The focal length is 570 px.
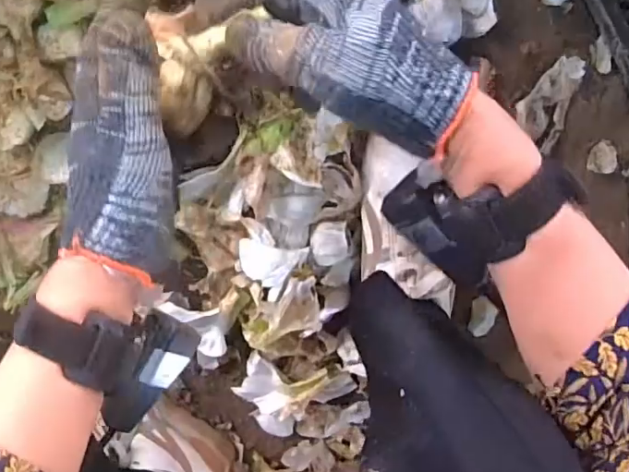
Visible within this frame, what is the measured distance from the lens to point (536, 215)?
0.834 feet

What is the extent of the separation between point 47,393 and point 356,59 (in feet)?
0.67

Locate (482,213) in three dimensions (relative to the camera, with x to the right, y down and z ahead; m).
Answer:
(0.082, -0.009, 0.265)

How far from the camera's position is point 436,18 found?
0.41 m

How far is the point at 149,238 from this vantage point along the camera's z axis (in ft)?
0.85

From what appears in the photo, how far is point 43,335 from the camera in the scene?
0.798 ft

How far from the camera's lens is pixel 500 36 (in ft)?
1.48

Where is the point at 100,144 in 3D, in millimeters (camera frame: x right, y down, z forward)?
(-97, -42, 243)

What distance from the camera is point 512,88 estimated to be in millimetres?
470

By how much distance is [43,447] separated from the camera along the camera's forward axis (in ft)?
0.76

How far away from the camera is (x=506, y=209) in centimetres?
25.8

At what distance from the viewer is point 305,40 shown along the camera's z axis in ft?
0.78

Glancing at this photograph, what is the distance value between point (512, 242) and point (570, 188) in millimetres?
39

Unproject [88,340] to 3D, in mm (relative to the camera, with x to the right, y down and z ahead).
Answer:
(-104, 50, 249)
